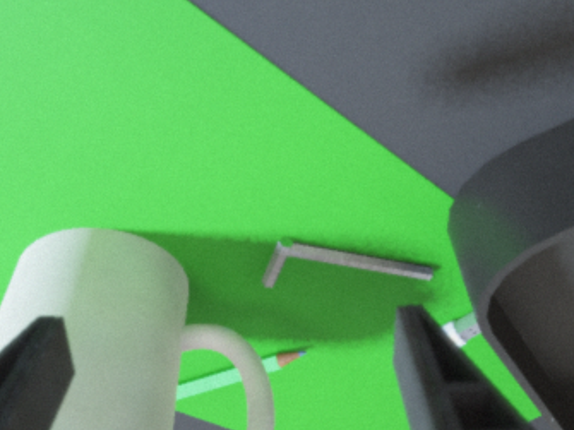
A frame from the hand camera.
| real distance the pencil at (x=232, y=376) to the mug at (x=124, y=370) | 4 inches |
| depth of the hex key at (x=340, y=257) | 9 inches |
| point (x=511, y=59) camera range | 7 inches |
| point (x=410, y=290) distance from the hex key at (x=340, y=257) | 2 inches |
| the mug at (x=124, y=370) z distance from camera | 8 inches |
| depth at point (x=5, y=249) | 9 inches |
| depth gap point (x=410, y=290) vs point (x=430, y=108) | 3 inches |
